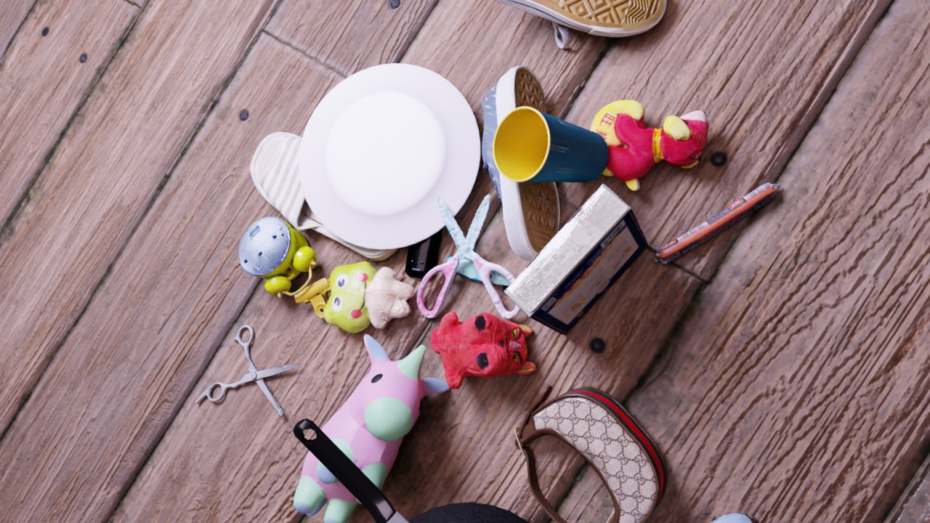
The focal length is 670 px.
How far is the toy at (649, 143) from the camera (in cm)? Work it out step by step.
Opposite edges: (590, 130), (708, 130)
Real size parallel to the image plane ≈ 13.3 cm
Size in pixels = 708 − 590 = 118 px
Depth = focal length × real size / size in pixels = 670 × 13.3 / 118 = 75.5 cm
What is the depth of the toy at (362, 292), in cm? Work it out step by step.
Opposite edges: (322, 309), (410, 309)
Real size parallel to the image plane ≈ 11.1 cm
Size in pixels = 410 − 322 = 88 px
Depth = focal length × real size / size in pixels = 670 × 11.1 / 88 = 84.5 cm
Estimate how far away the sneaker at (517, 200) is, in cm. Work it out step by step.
Opposite edges: (505, 72), (531, 259)
Real size parallel to the image plane ≈ 22.5 cm
Size in pixels = √((531 − 505)² + (259 − 72)²) = 189 px
Depth = focal length × real size / size in pixels = 670 × 22.5 / 189 = 79.8 cm
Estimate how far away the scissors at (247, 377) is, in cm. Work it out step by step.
Opposite edges: (245, 324), (197, 404)
Real size parallel to the image plane ≈ 12.6 cm
Size in pixels = √((245 − 197)² + (404 − 324)²) = 93 px
Depth = focal length × real size / size in pixels = 670 × 12.6 / 93 = 90.8 cm
